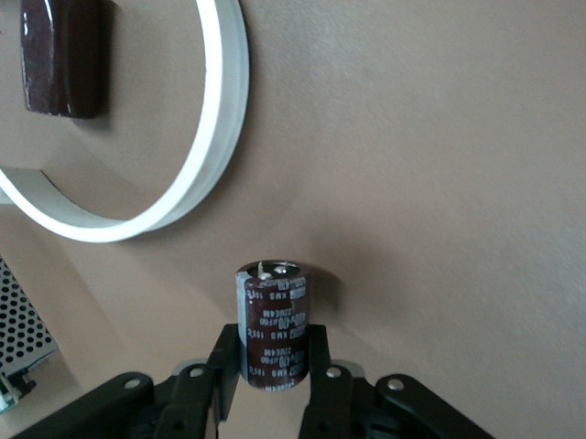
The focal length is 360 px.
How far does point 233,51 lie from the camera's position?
143 mm

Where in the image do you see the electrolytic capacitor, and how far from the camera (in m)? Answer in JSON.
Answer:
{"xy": [272, 325], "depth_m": 0.133}

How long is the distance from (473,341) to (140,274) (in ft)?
0.56

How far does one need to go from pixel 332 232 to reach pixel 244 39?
0.09 m

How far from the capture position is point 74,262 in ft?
0.70

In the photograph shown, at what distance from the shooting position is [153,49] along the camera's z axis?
0.17m

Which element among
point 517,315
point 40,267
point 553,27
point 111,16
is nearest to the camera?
point 553,27

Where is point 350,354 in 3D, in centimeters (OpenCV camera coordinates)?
(2.6, 6.2, 16.7)

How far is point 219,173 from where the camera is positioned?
6.55 inches

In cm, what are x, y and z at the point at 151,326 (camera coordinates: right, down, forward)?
(-8.3, 6.0, 20.4)

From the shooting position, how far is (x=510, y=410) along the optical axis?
14.9 centimetres

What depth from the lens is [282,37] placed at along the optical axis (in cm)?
14.9

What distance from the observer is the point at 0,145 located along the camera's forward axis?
0.22 meters

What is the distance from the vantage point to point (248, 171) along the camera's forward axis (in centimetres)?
16.6

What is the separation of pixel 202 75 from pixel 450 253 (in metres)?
0.14

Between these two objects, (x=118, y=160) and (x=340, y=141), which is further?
(x=118, y=160)

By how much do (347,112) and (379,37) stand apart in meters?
0.03

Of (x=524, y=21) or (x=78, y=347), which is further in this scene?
(x=78, y=347)

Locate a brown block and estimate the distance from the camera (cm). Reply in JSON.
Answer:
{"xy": [62, 54], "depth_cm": 16.3}
